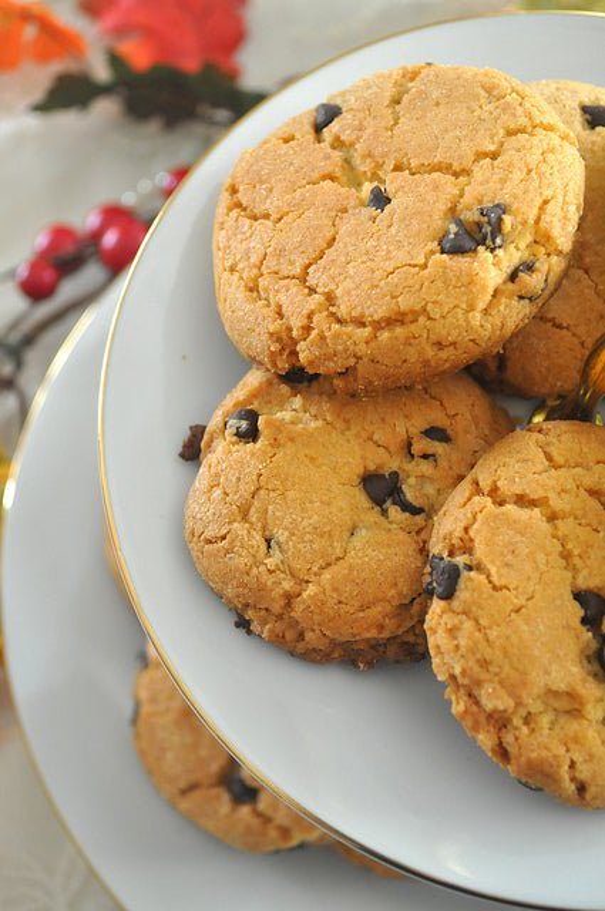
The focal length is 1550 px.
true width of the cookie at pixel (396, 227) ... 2.8 inches
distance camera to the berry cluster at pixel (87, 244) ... 16.4 inches
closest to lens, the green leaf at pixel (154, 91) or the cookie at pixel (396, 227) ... The cookie
